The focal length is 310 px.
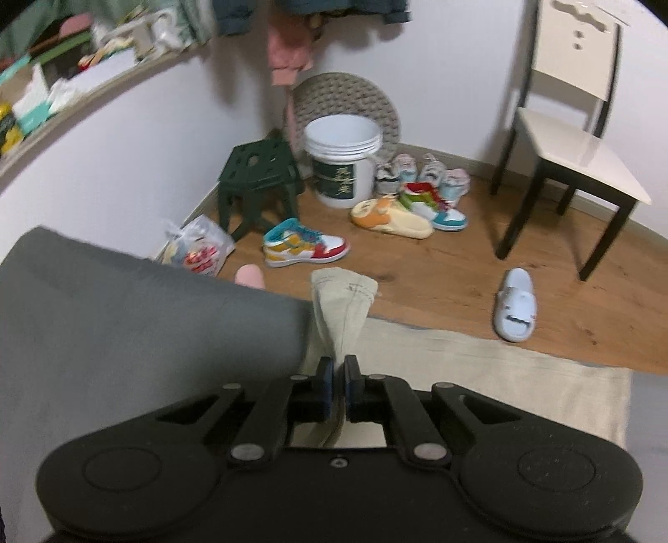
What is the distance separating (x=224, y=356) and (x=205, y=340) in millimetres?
25

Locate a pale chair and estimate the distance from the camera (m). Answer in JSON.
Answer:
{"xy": [576, 138], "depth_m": 0.686}

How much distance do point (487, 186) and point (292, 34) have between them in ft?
3.071

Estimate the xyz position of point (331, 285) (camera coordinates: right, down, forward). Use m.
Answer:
(-0.005, -0.002, 0.167)

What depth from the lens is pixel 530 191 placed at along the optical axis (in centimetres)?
69.1

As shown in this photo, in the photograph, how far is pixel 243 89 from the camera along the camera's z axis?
95.9 cm

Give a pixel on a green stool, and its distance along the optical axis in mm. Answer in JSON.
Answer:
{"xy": [259, 176], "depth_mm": 807}

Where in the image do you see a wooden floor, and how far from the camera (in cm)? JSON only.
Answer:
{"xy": [439, 267], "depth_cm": 88.6}

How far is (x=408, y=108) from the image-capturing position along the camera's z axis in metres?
1.065

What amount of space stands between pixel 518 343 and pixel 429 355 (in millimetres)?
667

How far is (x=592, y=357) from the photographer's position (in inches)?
27.25

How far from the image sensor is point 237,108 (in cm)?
98.1

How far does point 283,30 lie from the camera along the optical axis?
647mm

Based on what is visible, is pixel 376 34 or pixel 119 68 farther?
pixel 376 34

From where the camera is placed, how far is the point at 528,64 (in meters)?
0.662

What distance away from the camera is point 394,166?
41.55 inches

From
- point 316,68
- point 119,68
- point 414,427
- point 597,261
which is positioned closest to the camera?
point 414,427

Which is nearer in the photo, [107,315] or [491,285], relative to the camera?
[107,315]

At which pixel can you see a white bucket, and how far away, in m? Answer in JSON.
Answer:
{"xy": [342, 167], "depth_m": 0.900}

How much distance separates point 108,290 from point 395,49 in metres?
1.162

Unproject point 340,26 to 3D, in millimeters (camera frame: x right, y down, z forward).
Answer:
(0, -974, 832)
